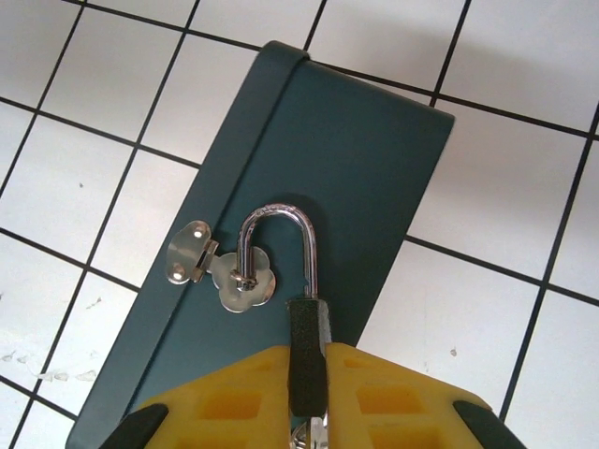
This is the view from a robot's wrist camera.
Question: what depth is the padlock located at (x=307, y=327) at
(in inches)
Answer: 3.6 inches

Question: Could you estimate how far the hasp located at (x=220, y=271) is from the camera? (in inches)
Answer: 5.0 inches

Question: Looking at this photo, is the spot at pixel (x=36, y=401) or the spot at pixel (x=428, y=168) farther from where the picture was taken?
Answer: the spot at pixel (x=36, y=401)

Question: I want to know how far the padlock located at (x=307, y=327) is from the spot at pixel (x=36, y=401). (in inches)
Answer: 11.0 inches

